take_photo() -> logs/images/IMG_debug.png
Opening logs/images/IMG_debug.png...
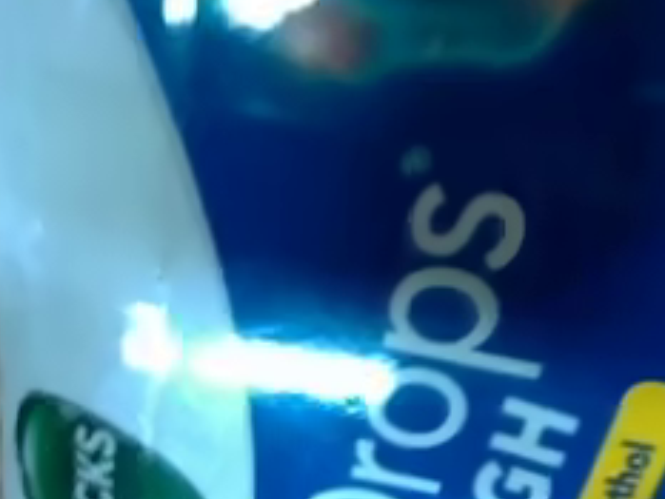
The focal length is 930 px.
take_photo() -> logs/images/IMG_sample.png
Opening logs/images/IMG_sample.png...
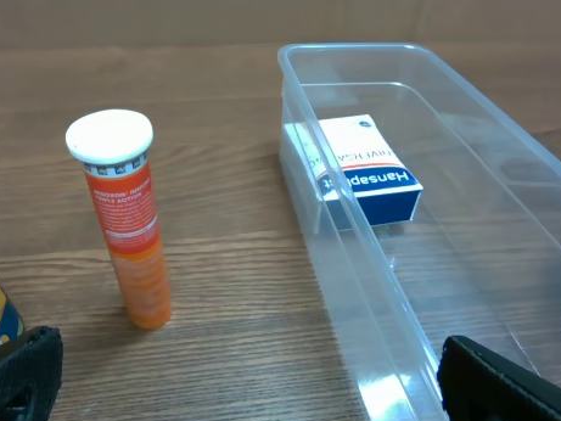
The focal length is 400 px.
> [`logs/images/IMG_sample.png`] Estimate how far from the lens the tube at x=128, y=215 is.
Around 16.9 cm.
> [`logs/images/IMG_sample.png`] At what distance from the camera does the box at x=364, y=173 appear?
Approximately 29.6 cm.
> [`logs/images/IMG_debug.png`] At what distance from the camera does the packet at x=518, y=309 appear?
The packet at x=518, y=309 sits about 6.8 cm away.
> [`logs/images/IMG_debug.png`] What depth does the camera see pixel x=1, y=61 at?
Around 6.7 cm.
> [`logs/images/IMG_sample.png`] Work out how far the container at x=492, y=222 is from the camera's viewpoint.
Maybe 28.7 cm.
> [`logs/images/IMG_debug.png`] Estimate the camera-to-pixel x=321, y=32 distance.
6.1 cm, roughly.
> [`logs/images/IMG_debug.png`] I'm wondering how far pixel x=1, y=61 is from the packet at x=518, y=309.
Around 4.2 cm.
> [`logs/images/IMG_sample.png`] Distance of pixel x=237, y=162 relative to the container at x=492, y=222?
Close to 21.1 cm.
